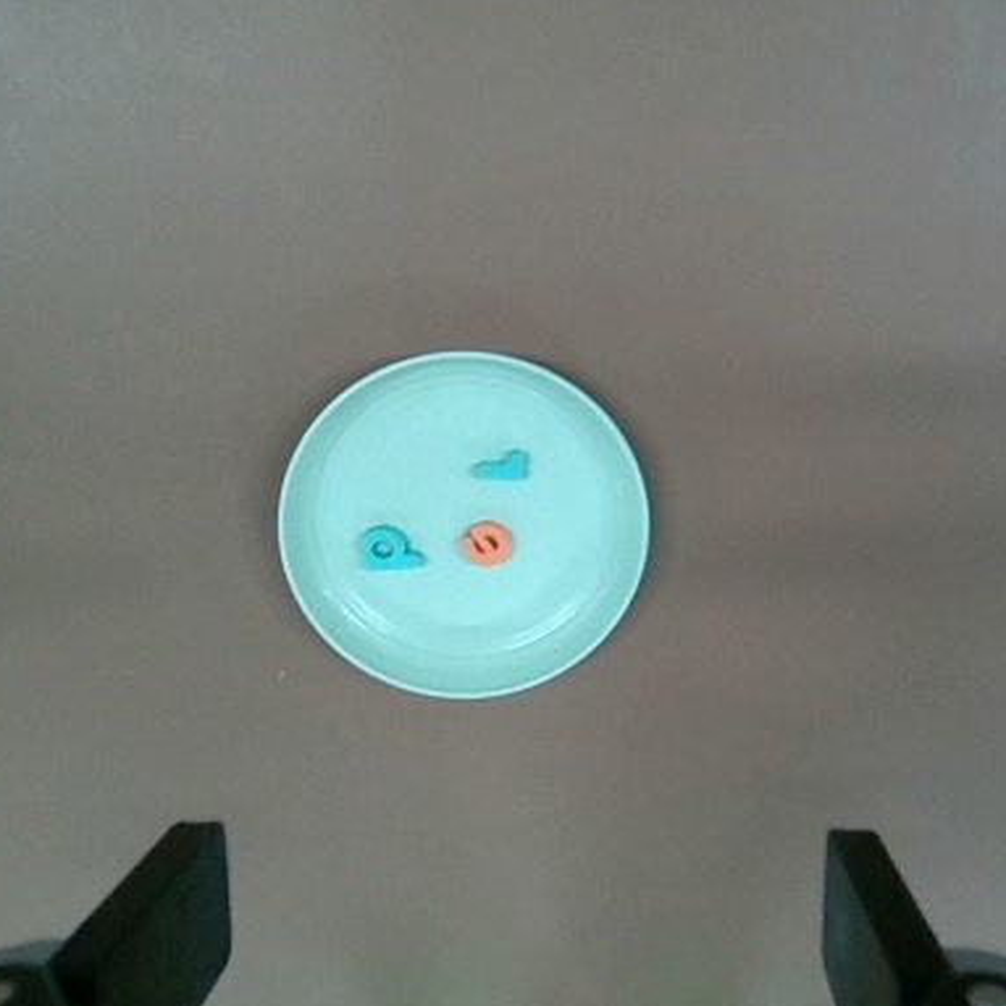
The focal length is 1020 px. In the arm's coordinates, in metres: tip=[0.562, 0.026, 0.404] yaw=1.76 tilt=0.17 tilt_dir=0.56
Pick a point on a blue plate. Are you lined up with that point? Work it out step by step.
Blue plate: pixel (466, 503)
Where the gripper would land: (529, 395)
Gap right in the picture: about -0.036 m
Gap up in the picture: about -0.060 m
Picture right, in the arm's axes = (cos(yaw), sin(yaw)) = (cos(1.76), sin(1.76)) = (-0.188, 0.982)
Picture up, in the arm's axes = (-sin(yaw), cos(yaw)) = (-0.982, -0.188)
Move = gap right * picture right + gap up * picture up = -0.036 * (-0.188, 0.982) + (-0.060) * (-0.982, -0.188) = (0.066, -0.024) m
Goal = tip + move = (0.562, 0.026) + (0.066, -0.024) = (0.628, 0.002) m
Distance to move = sqrt(0.066^2 + (-0.024)^2) = 0.070 m
Lined up (within 0.02 m)? 0.070 >= 0.02, so no
